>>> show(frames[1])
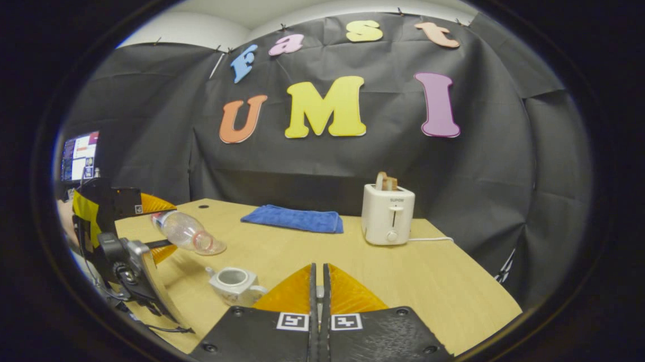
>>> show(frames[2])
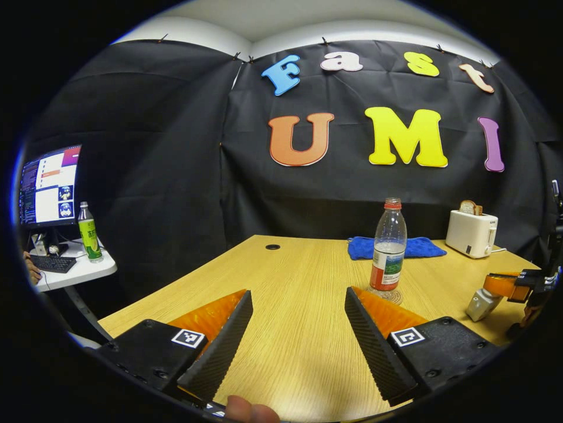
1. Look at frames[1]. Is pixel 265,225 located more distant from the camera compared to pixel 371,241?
Yes.
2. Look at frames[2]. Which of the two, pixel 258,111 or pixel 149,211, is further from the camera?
Pixel 258,111.
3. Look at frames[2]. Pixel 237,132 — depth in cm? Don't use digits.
Eighty-two centimetres.
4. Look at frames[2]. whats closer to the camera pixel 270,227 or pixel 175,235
Pixel 175,235.
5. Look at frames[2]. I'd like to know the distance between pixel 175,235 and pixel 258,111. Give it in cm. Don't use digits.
Seventy-five centimetres.
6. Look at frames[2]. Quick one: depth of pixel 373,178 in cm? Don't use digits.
Sixty-one centimetres.
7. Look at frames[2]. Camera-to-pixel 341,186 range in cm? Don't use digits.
Sixty-six centimetres.
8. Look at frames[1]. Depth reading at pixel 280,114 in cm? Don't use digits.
Eighty-five centimetres.
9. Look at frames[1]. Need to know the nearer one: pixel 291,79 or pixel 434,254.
Pixel 434,254.
